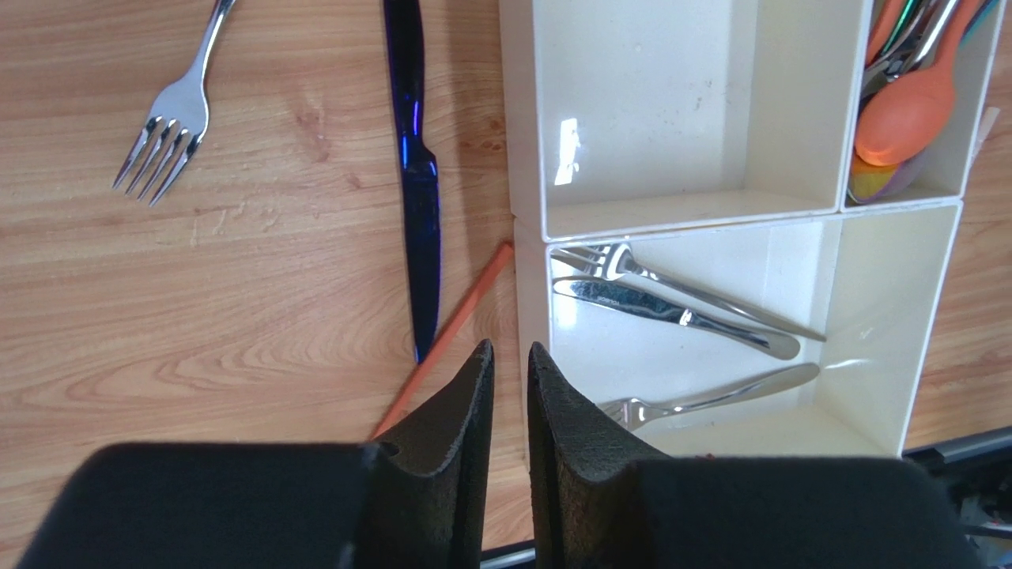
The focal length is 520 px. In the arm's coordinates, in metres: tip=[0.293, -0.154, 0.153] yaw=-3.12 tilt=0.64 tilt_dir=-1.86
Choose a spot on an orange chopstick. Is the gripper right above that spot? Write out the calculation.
Orange chopstick: pixel (504, 254)
Going straight down, the gripper lands at: (453, 254)
Offset right in the image ≈ 0.028 m
Offset up in the image ≈ 0.000 m
Image right, in the arm's axes = (cos(yaw), sin(yaw)) = (cos(-3.12), sin(-3.12)) = (-1.000, -0.022)
Image up, in the arm's axes = (-sin(yaw), cos(yaw)) = (0.022, -1.000)
Move = offset right × image right + offset up × image up = 0.028 × (-1.000, -0.022) + 0.000 × (0.022, -1.000) = (-0.028, -0.001) m
Goal = tip + move = (0.293, -0.154) + (-0.028, -0.001) = (0.265, -0.155) m
Distance to move = √((-0.028)² + (-0.001)²) = 0.028 m
Lined up (within 0.02 m)? 0.028 ≥ 0.02, so no
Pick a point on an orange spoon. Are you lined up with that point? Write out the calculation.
Orange spoon: pixel (904, 115)
Going straight down, the gripper lands at: (453, 254)
Offset right in the image ≈ 0.200 m
Offset up in the image ≈ 0.076 m
Image right, in the arm's axes = (cos(yaw), sin(yaw)) = (cos(-3.12), sin(-3.12)) = (-1.000, -0.022)
Image up, in the arm's axes = (-sin(yaw), cos(yaw)) = (0.022, -1.000)
Move = offset right × image right + offset up × image up = 0.200 × (-1.000, -0.022) + 0.076 × (0.022, -1.000) = (-0.198, -0.080) m
Goal = tip + move = (0.293, -0.154) + (-0.198, -0.080) = (0.095, -0.234) m
Distance to move = √((-0.198)² + (-0.080)²) = 0.214 m
Lined up (within 0.02 m)? 0.214 ≥ 0.02, so no
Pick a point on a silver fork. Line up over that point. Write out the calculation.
Silver fork: pixel (177, 115)
Going straight down, the gripper lands at: (453, 254)
Offset right in the image ≈ -0.127 m
Offset up in the image ≈ 0.072 m
Image right, in the arm's axes = (cos(yaw), sin(yaw)) = (cos(-3.12), sin(-3.12)) = (-1.000, -0.022)
Image up, in the arm's axes = (-sin(yaw), cos(yaw)) = (0.022, -1.000)
Move = offset right × image right + offset up × image up = -0.127 × (-1.000, -0.022) + 0.072 × (0.022, -1.000) = (0.129, -0.069) m
Goal = tip + move = (0.293, -0.154) + (0.129, -0.069) = (0.422, -0.223) m
Distance to move = √(0.129² + (-0.069)²) = 0.146 m
Lined up before the move (within 0.02 m)? 0.146 ≥ 0.02, so no
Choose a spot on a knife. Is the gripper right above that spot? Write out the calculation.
Knife: pixel (409, 64)
Going straight down, the gripper lands at: (453, 254)
Offset right in the image ≈ -0.021 m
Offset up in the image ≈ 0.097 m
Image right, in the arm's axes = (cos(yaw), sin(yaw)) = (cos(-3.12), sin(-3.12)) = (-1.000, -0.022)
Image up, in the arm's axes = (-sin(yaw), cos(yaw)) = (0.022, -1.000)
Move = offset right × image right + offset up × image up = -0.021 × (-1.000, -0.022) + 0.097 × (0.022, -1.000) = (0.023, -0.097) m
Goal = tip + move = (0.293, -0.154) + (0.023, -0.097) = (0.316, -0.251) m
Distance to move = √(0.023² + (-0.097)²) = 0.100 m
Lined up (within 0.02 m)? 0.100 ≥ 0.02, so no
